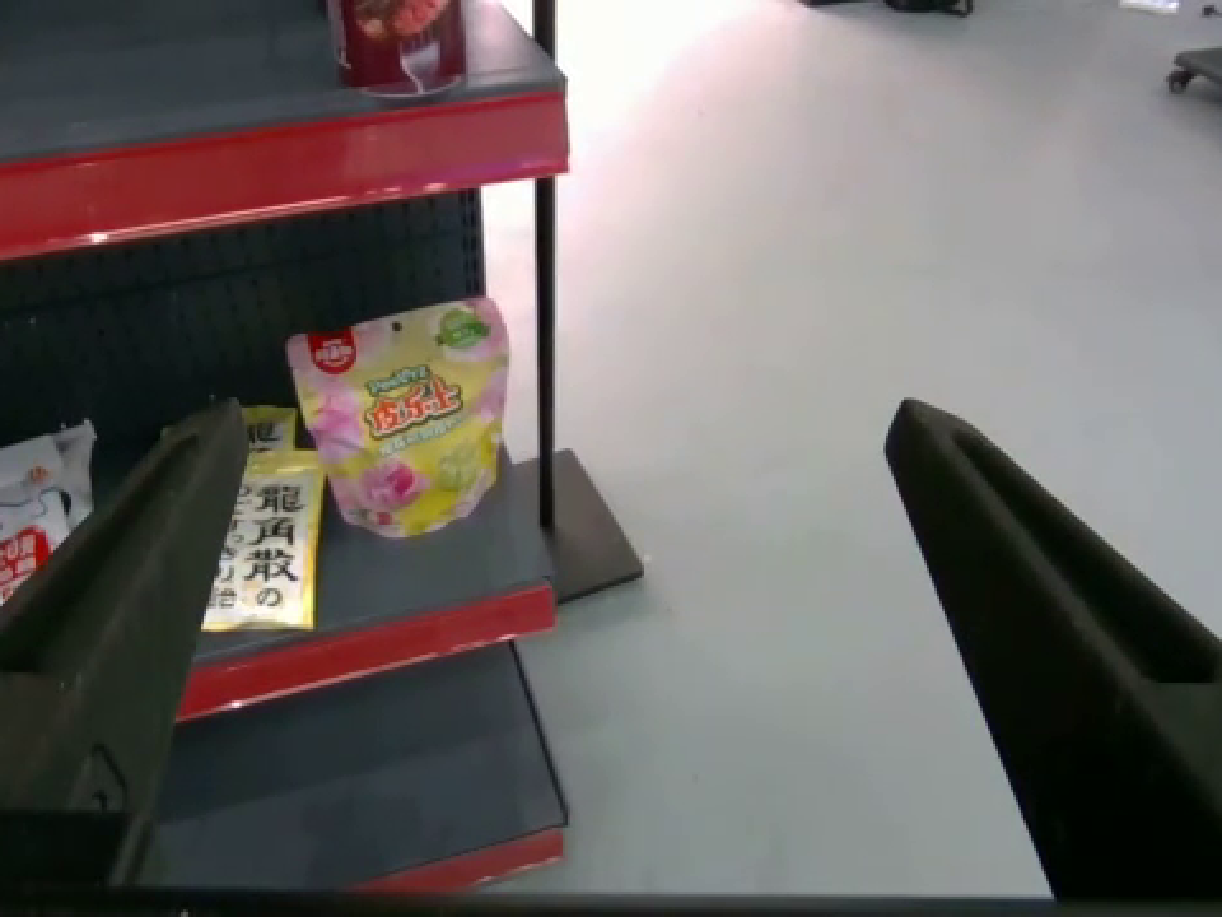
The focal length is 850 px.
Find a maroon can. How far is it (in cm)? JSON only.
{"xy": [403, 39], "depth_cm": 38.7}
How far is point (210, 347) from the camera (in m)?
0.831
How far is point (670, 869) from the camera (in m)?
1.029
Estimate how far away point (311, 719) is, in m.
1.073
